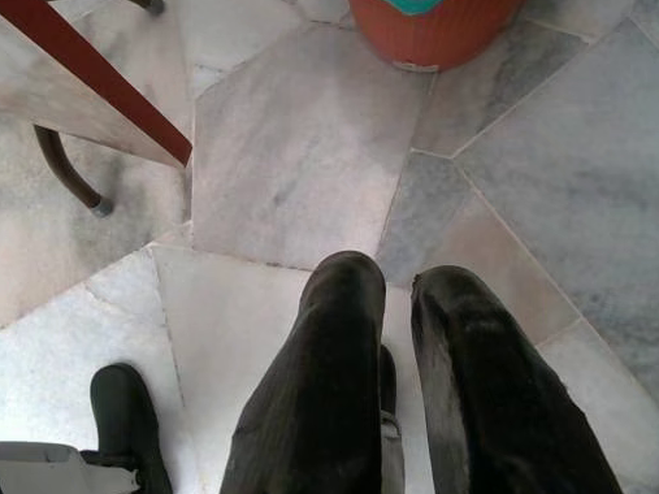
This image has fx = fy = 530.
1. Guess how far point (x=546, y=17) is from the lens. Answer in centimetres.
65.9cm
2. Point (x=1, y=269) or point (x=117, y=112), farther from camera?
point (x=1, y=269)
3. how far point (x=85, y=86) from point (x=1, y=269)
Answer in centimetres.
53.8cm
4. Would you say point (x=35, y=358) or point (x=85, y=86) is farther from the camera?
point (x=35, y=358)
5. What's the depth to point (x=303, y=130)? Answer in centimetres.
67.8cm
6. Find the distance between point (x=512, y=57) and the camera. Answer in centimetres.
65.9cm
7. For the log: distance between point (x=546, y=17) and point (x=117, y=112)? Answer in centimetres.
57.7cm
